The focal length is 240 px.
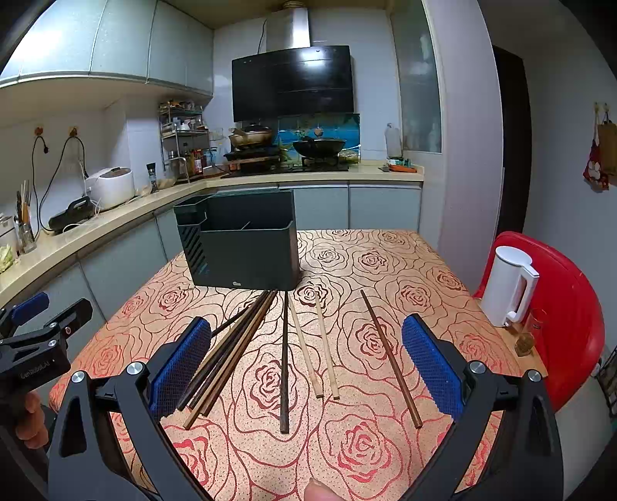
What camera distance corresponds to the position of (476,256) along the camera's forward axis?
2.977 ft

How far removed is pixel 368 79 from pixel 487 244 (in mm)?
1336

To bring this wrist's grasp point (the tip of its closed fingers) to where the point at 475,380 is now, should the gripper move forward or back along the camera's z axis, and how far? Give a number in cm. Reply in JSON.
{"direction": "back", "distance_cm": 7.4}

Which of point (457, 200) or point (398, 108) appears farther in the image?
point (398, 108)

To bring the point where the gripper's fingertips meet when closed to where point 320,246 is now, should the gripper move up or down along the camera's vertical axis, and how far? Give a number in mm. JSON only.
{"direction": "up", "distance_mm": 53}

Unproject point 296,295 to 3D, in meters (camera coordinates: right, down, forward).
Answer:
(-0.017, 0.072, 0.396)

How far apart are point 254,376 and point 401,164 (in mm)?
1539

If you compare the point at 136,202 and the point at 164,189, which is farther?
the point at 164,189

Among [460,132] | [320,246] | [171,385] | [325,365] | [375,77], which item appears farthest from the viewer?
[375,77]

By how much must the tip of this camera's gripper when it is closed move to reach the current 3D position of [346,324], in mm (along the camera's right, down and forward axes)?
(56, 65, 194)

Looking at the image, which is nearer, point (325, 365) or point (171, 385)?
point (171, 385)

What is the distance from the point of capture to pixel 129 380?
0.182 feet

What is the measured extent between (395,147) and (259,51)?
125.5cm

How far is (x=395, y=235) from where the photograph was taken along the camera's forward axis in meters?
0.616

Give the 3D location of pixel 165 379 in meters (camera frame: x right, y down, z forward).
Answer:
(-0.050, 0.045, 0.064)

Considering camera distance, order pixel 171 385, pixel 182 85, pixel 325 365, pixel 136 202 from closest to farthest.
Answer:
1. pixel 171 385
2. pixel 325 365
3. pixel 136 202
4. pixel 182 85

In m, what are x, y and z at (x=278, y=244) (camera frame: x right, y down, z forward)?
(-0.044, -0.013, 0.373)

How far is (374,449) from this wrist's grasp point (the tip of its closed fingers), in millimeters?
157

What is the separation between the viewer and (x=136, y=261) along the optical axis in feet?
2.530

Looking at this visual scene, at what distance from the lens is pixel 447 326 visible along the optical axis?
289mm

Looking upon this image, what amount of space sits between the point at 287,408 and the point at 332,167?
1.297 metres

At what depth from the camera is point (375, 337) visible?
0.294 metres

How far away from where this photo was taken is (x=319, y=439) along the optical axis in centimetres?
17.2

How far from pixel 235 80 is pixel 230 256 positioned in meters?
1.608

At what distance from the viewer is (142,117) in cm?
103.0

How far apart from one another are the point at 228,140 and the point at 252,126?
421 millimetres

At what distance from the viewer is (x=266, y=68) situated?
1273 millimetres
